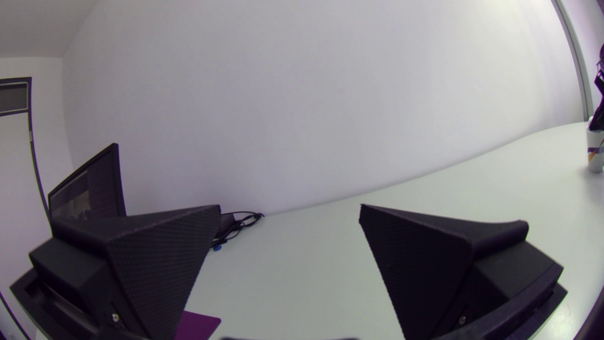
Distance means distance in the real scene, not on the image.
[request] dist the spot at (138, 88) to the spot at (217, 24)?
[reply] approx. 0.583 m
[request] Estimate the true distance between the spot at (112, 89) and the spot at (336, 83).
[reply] approx. 1.347 m
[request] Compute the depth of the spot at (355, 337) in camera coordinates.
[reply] approx. 0.246 m
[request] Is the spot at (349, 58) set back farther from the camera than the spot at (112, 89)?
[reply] no
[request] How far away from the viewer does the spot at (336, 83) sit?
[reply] approx. 0.734 m
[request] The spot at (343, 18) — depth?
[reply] approx. 0.665 m
